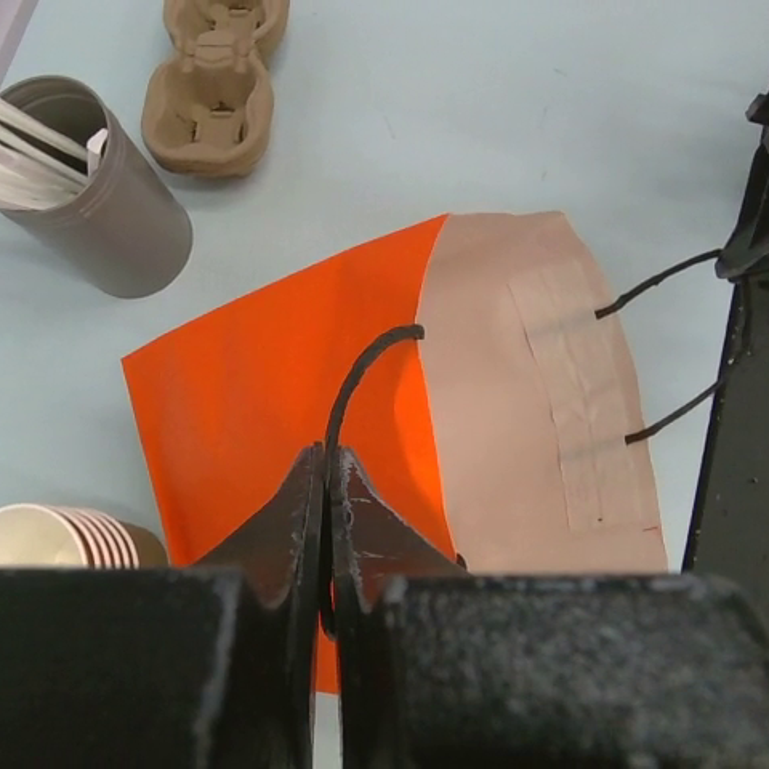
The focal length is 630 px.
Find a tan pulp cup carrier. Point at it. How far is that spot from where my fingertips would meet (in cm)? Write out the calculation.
Where the fingertips would meet: at (326, 463), depth ≈ 14.9 cm
Tan pulp cup carrier: at (209, 104), depth ≈ 55.5 cm
Forward = object depth - fingertip depth = 55.5 - 14.9 = 40.6 cm
Right of the fingertips ≈ -11.0 cm
Down from the fingertips ≈ -27.1 cm
Straight-line distance = sqrt(forward^2 + right^2 + down^2) = sqrt(40.6^2 + (-11.0)^2 + (-27.1)^2) = 50.0 cm
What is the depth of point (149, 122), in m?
0.515
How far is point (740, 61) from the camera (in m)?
0.529
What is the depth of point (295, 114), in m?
0.572
